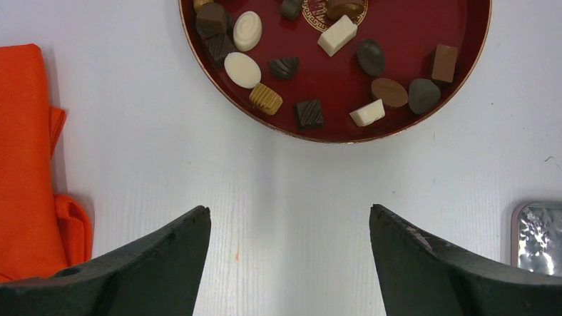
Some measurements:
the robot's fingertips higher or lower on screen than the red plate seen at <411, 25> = lower
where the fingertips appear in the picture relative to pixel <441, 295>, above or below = above
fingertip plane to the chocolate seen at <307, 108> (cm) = 15.0
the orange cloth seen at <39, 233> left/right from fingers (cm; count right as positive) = -22.4
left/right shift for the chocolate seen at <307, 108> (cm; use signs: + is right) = +1.7
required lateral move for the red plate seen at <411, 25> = right
